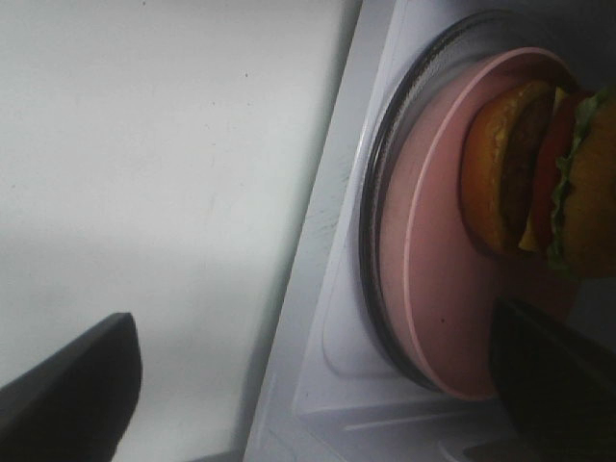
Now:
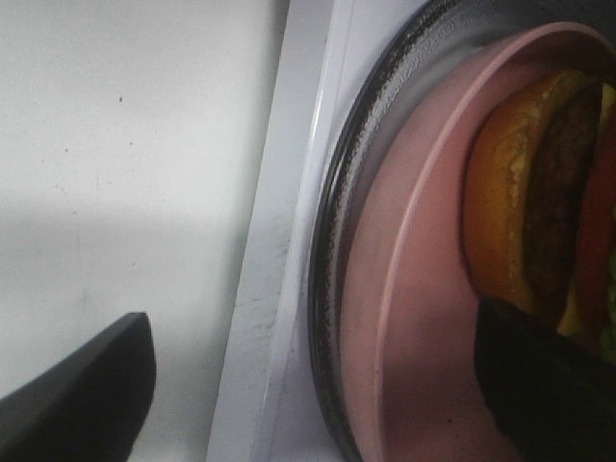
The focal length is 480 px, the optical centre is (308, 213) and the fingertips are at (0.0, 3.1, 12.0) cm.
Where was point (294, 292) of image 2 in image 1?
[351, 205]
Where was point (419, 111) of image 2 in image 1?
[438, 92]
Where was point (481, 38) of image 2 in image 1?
[480, 55]
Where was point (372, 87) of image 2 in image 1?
[410, 78]
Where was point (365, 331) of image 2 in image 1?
[399, 219]
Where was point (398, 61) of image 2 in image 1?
[427, 63]
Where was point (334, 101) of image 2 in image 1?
[384, 86]
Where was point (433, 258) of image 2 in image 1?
[439, 198]
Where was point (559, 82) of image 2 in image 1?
[530, 86]
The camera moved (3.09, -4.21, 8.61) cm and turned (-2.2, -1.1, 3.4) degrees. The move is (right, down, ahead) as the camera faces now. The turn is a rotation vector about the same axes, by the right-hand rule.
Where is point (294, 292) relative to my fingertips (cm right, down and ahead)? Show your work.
Match in image 1: (351, 205)
Lens distortion: small
Without the rotation = (351, 205) rotated by (2.2, 1.1, -3.4) degrees = (359, 184)
Disparity in y = 184 - 292 = -108 px
Pixels from centre = 184 - 213 = -29 px
Depth = (focal length * move down - pixels from centre * move ahead) / disparity = (480 * (-4.21) - (-29) * 8.61) / (-108) = (-2020.8 - (-249.69)) / (-108) = -1771.11 / (-108) = 16.4 cm
Right of the camera = (x - centre x) * depth / focal length = (294 - 308) * 16.4 / 480 = -0.5 cm
Down from the camera = (y - centre y) * depth / focal length = (292 - 213) * 16.4 / 480 = 2.7 cm
From the fingertips = (right, down, depth) - fingertips = (-0.5, 2.7, 16.4) - (0.0, 3.1, 12.0) = (-0.5, -0.4, 4.4) cm
Between the fingers? no
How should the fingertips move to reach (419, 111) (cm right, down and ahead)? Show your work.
Match in image 1: (438, 92)
Lens distortion: small
Without the rotation = (438, 92) rotated by (2.2, 1.1, -3.4) degrees = (441, 64)
Disparity in y = 64 - 111 = -47 px
Pixels from centre = 64 - 213 = -149 px
Depth = (focal length * move down - pixels from centre * move ahead) / disparity = (480 * (-4.21) - (-149) * 8.61) / (-47) = (-2020.8 - (-1282.89)) / (-47) = -737.91 / (-47) = 15.7 cm
Right of the camera = (x - centre x) * depth / focal length = (419 - 308) * 15.7 / 480 = 3.6 cm
Down from the camera = (y - centre y) * depth / focal length = (111 - 213) * 15.7 / 480 = -3.3 cm
From the fingertips = (right, down, depth) - fingertips = (3.6, -3.3, 15.7) - (0.0, 3.1, 12.0) = (3.6, -6.4, 3.7) cm
Between the fingers? no
